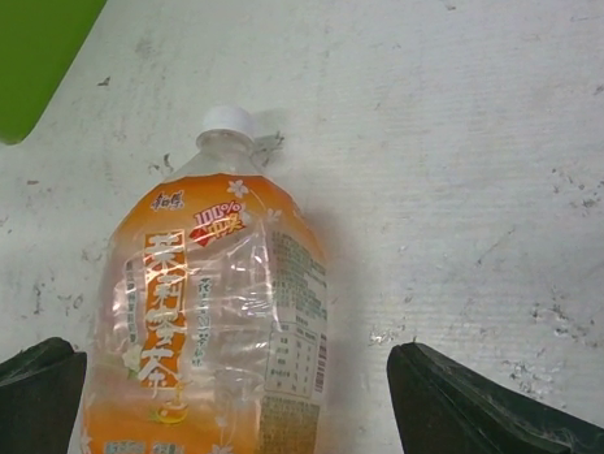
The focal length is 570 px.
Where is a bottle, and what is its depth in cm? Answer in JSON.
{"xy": [205, 387], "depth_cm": 23.8}
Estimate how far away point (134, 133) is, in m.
0.38
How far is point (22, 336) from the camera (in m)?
0.39
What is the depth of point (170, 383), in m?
0.25
